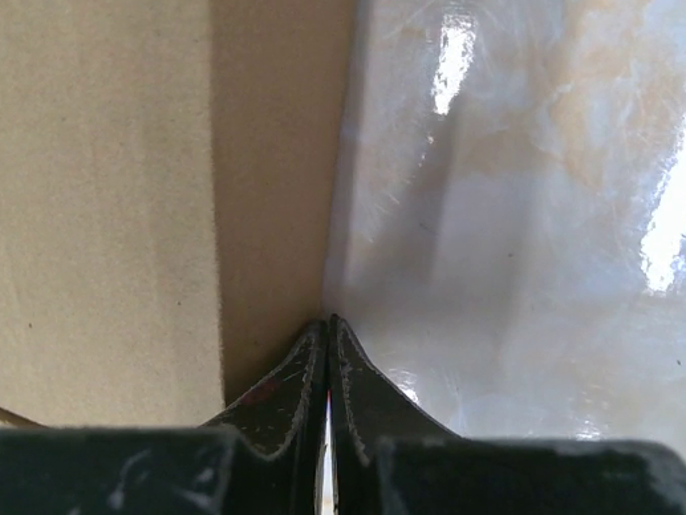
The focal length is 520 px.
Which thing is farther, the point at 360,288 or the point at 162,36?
the point at 360,288

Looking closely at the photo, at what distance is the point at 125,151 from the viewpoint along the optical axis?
91 millimetres

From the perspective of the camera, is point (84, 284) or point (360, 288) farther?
point (360, 288)

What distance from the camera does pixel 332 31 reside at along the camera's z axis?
0.109 m

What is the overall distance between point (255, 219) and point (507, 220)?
0.060 meters

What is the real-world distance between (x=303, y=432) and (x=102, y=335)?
62 mm

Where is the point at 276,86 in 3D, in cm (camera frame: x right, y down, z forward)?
(-1.2, -3.1, 9.5)

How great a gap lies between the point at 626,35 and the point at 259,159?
75 mm

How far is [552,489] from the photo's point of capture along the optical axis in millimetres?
32

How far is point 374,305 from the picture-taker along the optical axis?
145 mm

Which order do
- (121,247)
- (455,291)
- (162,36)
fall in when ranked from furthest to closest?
(455,291), (121,247), (162,36)

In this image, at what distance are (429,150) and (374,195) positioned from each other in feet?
0.059

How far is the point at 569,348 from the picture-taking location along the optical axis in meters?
0.129

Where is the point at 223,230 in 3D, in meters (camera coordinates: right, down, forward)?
(-0.021, -0.005, 0.092)

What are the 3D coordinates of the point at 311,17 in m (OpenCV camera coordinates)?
(-0.006, -0.046, 0.099)

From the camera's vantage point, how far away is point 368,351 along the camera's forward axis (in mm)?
152

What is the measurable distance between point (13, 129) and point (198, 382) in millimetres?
61

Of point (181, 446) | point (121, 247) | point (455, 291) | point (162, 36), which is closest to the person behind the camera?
point (181, 446)

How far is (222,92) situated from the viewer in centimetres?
8.3

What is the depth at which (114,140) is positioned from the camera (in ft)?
0.297

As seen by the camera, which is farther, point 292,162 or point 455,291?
point 455,291

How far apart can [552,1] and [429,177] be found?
4.4 centimetres

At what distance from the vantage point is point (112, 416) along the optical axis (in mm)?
126
